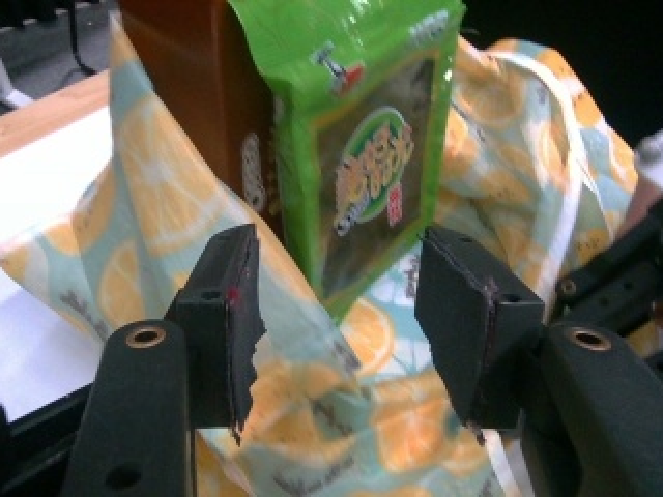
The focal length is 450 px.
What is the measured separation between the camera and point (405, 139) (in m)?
0.213

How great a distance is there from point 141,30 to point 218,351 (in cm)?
12.7

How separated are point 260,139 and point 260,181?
16 millimetres

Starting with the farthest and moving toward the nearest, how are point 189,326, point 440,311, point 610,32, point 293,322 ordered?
point 610,32 → point 293,322 → point 440,311 → point 189,326

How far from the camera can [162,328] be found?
0.236 ft

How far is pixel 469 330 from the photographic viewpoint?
0.086 m

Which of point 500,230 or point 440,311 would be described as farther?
point 500,230

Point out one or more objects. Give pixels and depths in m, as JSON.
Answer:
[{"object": "brown box", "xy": [193, 94], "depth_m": 0.149}, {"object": "green snack pack", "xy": [367, 156], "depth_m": 0.194}]

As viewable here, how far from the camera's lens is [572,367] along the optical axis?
6.6cm

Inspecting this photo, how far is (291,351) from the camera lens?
148 millimetres

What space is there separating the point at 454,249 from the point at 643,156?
0.252ft

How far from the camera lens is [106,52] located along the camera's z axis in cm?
172.2

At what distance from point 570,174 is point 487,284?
0.592ft

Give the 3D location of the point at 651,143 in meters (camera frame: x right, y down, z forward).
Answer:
(0.090, -0.029, 0.133)

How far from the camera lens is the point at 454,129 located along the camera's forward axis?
0.265m

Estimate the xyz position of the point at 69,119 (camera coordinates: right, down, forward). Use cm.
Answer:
(-22.5, -11.1, 36.9)

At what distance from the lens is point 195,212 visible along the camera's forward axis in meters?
0.145

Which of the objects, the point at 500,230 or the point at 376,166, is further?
the point at 500,230
